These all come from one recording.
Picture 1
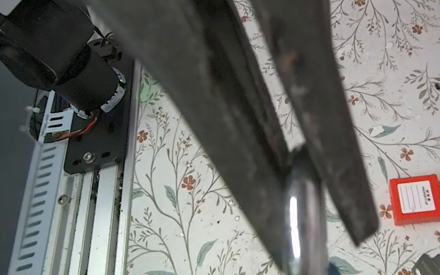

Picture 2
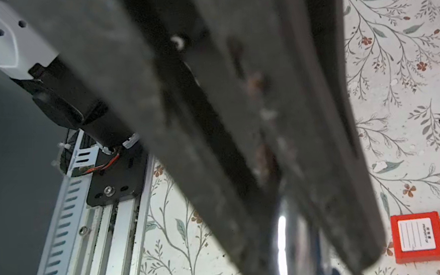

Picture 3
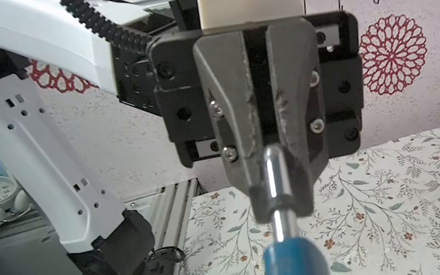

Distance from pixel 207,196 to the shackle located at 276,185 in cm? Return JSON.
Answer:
{"estimate_cm": 67.3}
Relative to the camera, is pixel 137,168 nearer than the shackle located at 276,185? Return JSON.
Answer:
{"estimate": false}
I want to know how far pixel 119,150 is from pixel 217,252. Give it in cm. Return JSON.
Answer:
{"estimate_cm": 33.1}
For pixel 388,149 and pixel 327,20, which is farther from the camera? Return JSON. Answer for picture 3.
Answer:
{"estimate": "pixel 388,149"}
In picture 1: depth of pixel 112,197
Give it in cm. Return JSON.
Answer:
{"estimate_cm": 42.9}
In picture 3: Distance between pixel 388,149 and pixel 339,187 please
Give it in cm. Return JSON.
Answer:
{"estimate_cm": 15.6}
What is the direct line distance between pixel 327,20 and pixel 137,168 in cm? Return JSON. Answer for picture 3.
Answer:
{"estimate_cm": 71.4}
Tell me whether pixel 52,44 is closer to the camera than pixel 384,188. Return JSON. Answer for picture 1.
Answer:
{"estimate": false}
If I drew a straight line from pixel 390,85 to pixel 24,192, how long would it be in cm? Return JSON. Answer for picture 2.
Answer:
{"estimate_cm": 51.3}
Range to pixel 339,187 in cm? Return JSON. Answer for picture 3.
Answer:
{"estimate_cm": 62.5}
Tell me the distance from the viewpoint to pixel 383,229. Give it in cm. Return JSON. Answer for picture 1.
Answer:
{"estimate_cm": 29.2}
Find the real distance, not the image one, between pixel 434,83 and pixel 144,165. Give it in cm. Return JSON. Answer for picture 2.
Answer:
{"estimate_cm": 38.1}
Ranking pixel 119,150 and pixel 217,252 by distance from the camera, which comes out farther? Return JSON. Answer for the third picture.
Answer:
{"estimate": "pixel 119,150"}
